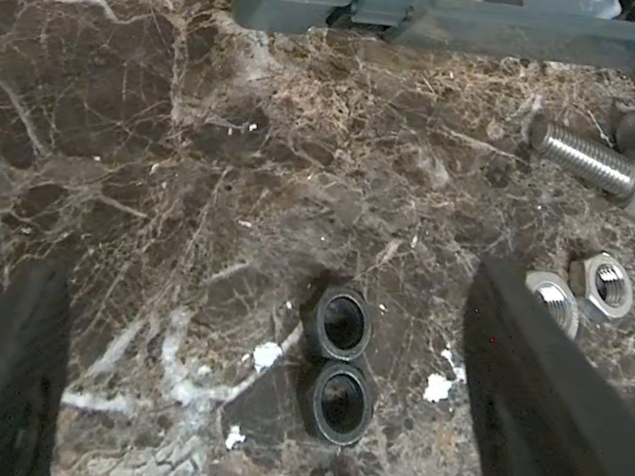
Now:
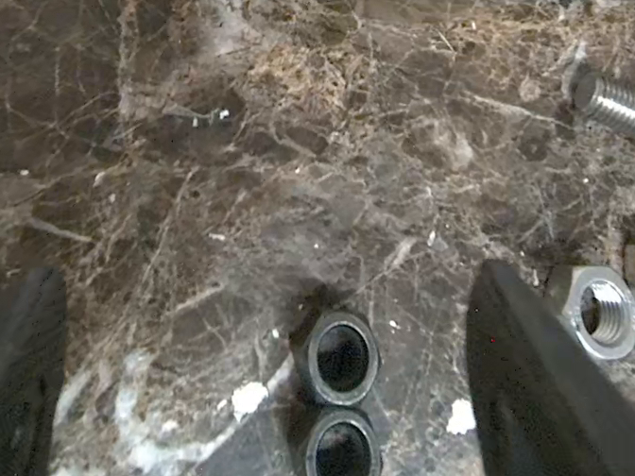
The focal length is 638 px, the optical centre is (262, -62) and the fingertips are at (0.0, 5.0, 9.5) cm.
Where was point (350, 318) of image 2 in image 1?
[351, 293]
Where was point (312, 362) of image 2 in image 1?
[319, 325]
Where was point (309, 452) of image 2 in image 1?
[315, 396]
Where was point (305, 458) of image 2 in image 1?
[312, 401]
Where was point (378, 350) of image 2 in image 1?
[370, 326]
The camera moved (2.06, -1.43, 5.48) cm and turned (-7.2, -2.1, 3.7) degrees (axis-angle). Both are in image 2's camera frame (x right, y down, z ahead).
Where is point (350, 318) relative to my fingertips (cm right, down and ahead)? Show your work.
Match in image 1: (351, 293)
Lens distortion: small
Corrected for the turn = (351, 293) rotated by (7.2, 2.1, -3.7) degrees = (388, 190)
Shift in y = 190 - 318 = -128 px
Pixels from centre = 190 - (-62) = 252 px
Depth = (focal length × move down - pixels from centre × move ahead) / shift = (638 × (-1.43) - 252 × 5.48) / (-128) = (-912.34 - 1380.96) / (-128) = -2293.3 / (-128) = 17.9 cm
Right of the camera ≈ 2.5 cm
Down from the camera ≈ 10.0 cm
Offset = (right, down, depth) - fingertips = (2.5, 10.0, 17.9) - (0.0, 5.0, 9.5) = (2.5, 5.0, 8.4) cm
Between the fingers? no
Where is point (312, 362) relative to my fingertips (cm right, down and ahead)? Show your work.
Match in image 1: (319, 325)
Lens distortion: small
Corrected for the turn = (319, 325) rotated by (7.2, 2.1, -3.7) degrees = (359, 219)
Shift in y = 219 - 362 = -143 px
Pixels from centre = 219 - (-62) = 281 px
Depth = (focal length × move down - pixels from centre × move ahead) / shift = (638 × (-1.43) - 281 × 5.48) / (-143) = (-912.34 - 1539.88) / (-143) = -2452.22 / (-143) = 17.1 cm
Right of the camera ≈ 1.3 cm
Down from the camera ≈ 10.7 cm
Offset = (right, down, depth) - fingertips = (1.3, 10.7, 17.1) - (0.0, 5.0, 9.5) = (1.3, 5.7, 7.6) cm
Between the fingers? no
